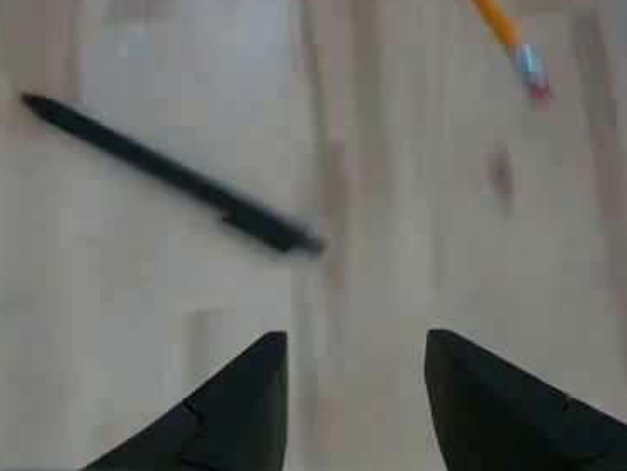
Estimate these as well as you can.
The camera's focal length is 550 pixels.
Q: what sideways move puts the gripper in line with the black pen at pixel (169,174) in centimeters?
A: left 7.0 centimeters
Q: wrist cam: the black pen at pixel (169,174) above or below the jaws' center line, how far
Answer in centimeters.
A: up 1.2 centimeters
Q: Estimate how much forward motion is left before the fingertips draw even with the black pen at pixel (169,174). Answer in centimeters.
A: 12.9 centimeters
